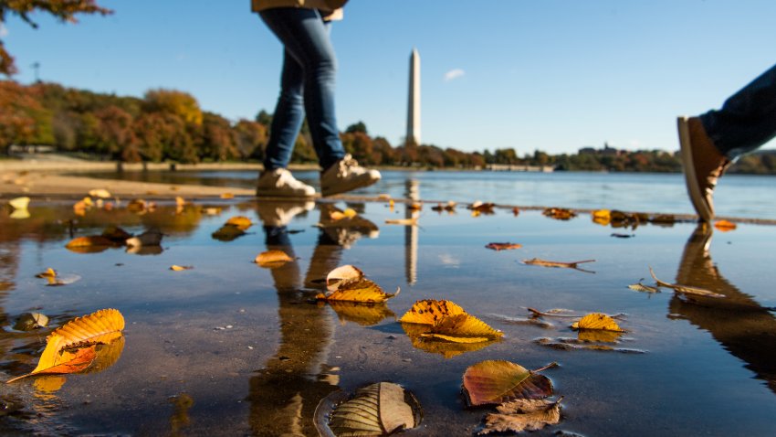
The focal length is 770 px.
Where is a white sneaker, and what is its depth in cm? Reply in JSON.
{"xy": [346, 176], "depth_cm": 338.0}
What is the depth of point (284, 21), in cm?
324.1
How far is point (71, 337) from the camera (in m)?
1.523
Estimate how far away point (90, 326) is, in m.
1.545
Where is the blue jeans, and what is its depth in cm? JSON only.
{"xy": [303, 86], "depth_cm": 342.3}
